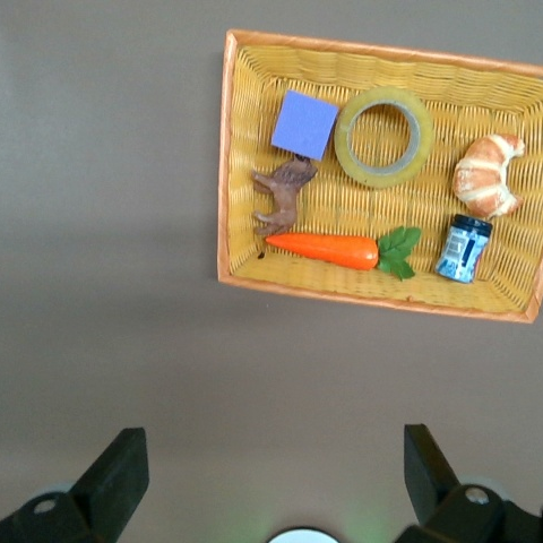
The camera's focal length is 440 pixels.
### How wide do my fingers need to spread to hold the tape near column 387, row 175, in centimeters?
11 cm.

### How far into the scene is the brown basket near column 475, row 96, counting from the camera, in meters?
0.51 m.

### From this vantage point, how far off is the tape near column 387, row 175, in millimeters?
512 mm.

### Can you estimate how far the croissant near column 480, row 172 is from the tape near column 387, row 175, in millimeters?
108 mm.

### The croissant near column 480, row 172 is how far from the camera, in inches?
20 in.

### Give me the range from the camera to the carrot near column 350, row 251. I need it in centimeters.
55 cm.

